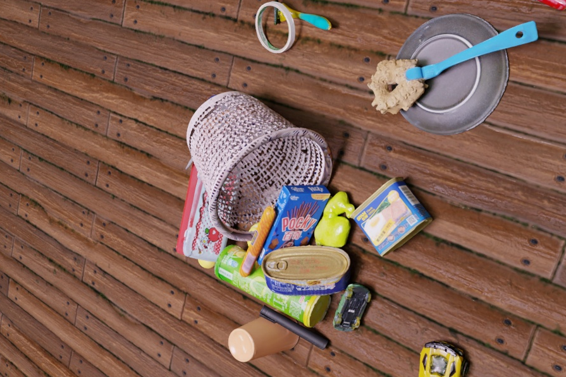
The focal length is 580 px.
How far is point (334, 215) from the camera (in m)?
0.970
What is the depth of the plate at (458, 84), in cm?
85.9
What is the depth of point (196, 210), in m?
1.063
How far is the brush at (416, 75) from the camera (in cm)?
81.8
